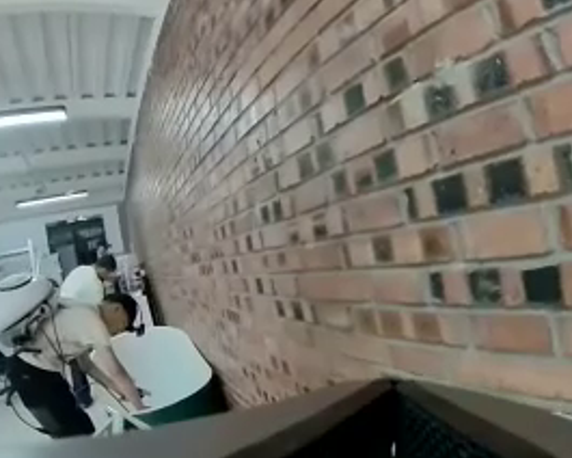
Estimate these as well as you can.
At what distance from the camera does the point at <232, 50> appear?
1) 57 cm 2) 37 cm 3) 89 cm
3
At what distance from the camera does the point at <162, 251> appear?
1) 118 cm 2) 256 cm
2
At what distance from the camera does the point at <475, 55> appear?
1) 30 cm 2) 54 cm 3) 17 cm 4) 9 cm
1
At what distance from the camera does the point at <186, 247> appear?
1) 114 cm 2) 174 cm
2
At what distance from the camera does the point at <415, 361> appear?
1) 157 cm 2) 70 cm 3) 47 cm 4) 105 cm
3
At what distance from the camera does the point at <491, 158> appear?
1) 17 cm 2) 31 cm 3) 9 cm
2
